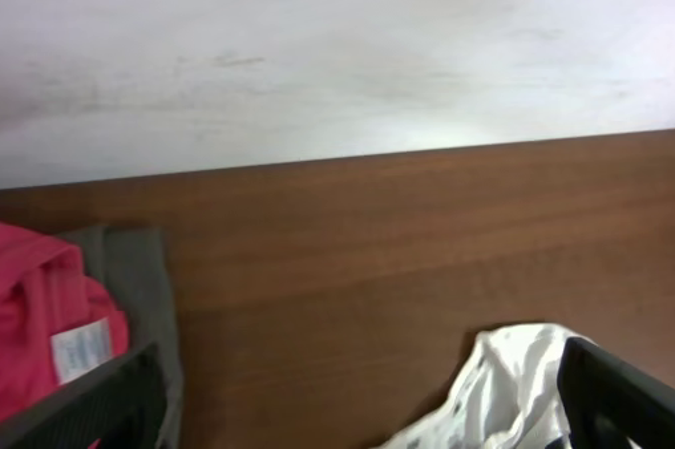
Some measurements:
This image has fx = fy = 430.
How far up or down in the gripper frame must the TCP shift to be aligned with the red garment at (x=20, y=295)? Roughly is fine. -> Shift 0.12 metres down.
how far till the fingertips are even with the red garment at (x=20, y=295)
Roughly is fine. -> About 0.18 metres, forward only.
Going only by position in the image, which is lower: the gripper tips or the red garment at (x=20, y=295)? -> In the image, the gripper tips appear lower than the red garment at (x=20, y=295).
